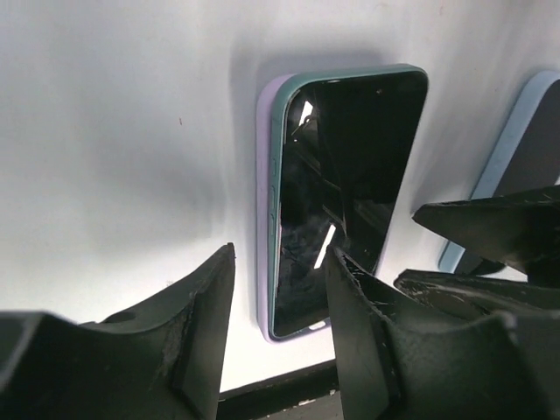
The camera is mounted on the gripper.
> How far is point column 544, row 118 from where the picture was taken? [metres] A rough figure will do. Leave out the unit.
0.20
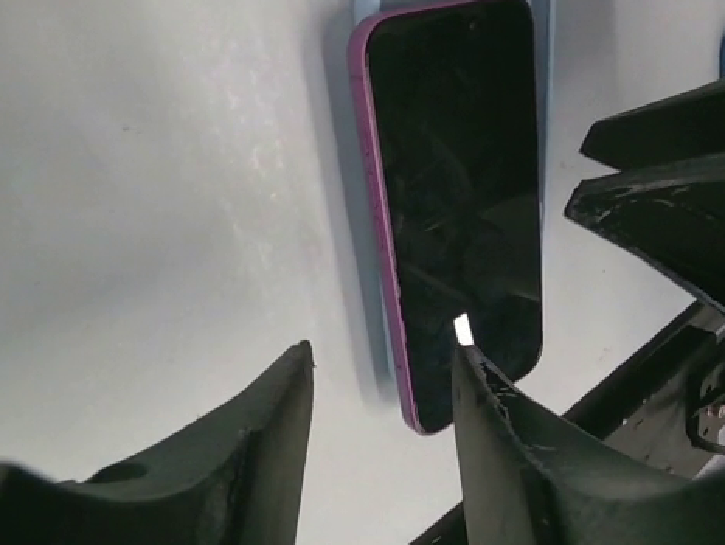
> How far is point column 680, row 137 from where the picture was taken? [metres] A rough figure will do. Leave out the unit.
0.21
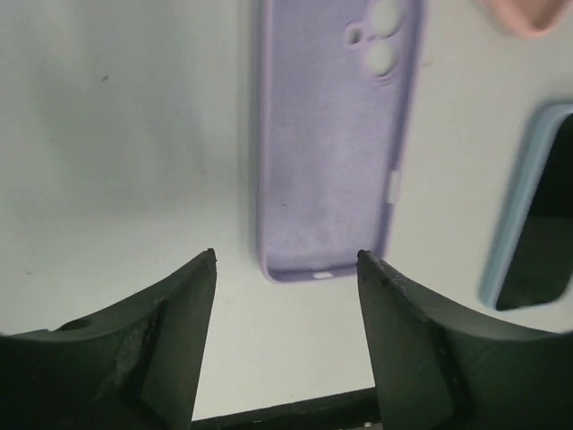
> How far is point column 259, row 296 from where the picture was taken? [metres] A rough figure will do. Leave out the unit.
0.21
